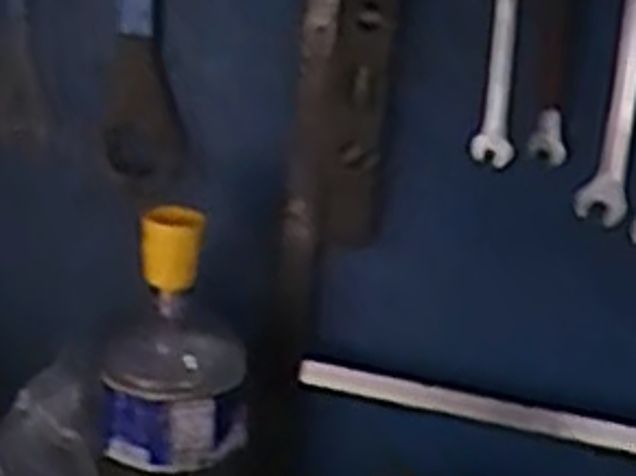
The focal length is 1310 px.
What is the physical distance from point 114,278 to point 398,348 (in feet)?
0.849

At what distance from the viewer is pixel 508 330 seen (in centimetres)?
90.4

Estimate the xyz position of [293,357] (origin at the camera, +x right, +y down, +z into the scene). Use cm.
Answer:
(-1.7, 8.5, 93.0)

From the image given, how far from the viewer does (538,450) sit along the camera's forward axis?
35.40 inches

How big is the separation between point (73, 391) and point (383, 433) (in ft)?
0.769

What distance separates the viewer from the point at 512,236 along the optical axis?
0.884 metres

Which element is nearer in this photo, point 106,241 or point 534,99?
point 534,99

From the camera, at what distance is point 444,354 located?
921 millimetres

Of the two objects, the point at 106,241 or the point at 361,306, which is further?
the point at 106,241

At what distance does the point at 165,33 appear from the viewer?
2.768 feet

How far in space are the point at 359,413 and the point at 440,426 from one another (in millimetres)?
58

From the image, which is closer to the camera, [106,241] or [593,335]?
[593,335]

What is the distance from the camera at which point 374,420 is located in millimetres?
924

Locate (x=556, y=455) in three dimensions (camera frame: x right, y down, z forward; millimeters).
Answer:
(162, 149, 896)

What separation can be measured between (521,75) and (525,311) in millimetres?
160

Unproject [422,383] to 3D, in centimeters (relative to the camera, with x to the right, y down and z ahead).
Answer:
(7.4, 10.3, 92.5)

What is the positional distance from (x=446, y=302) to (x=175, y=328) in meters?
0.188

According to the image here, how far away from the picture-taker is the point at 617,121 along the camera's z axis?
84.4 centimetres

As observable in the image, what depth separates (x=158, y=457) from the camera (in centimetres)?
87.0

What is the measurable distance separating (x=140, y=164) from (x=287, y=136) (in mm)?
112

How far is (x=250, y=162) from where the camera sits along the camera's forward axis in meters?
0.932
